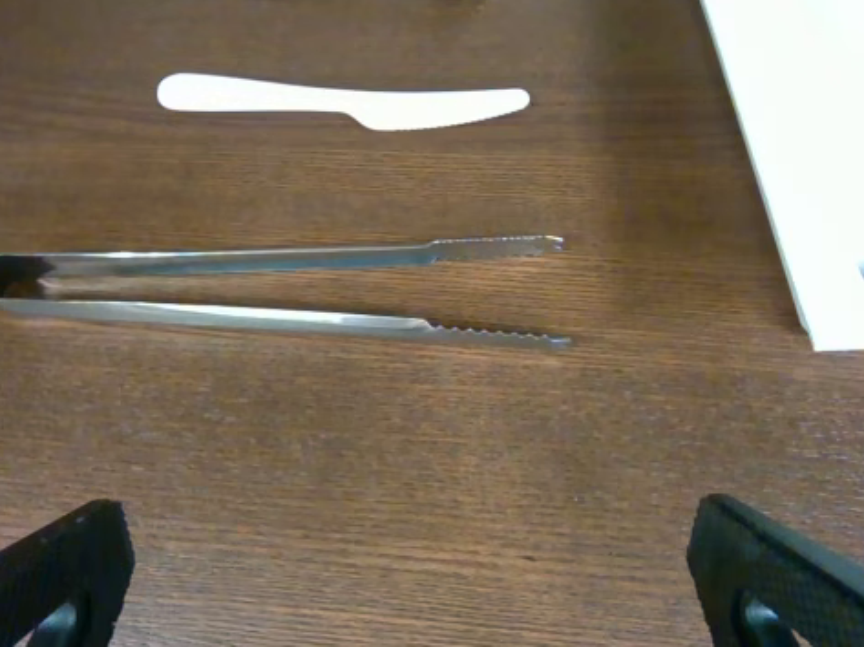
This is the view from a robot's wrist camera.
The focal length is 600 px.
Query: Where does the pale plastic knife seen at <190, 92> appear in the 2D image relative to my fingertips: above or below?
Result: above
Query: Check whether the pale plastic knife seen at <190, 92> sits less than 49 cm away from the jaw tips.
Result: yes
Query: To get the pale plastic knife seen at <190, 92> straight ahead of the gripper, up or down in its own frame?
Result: up
